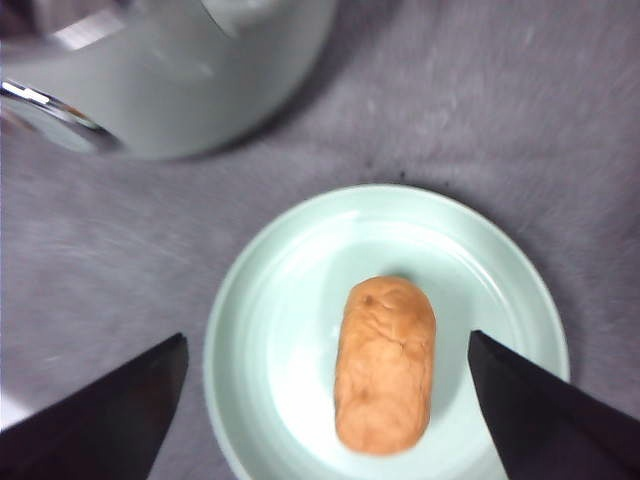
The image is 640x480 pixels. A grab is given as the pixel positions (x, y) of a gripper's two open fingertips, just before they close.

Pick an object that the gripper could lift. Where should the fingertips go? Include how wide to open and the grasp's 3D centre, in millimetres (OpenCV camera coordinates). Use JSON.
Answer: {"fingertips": [[324, 351], [454, 370]], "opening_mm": 72, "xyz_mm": [32, 67, 250]}

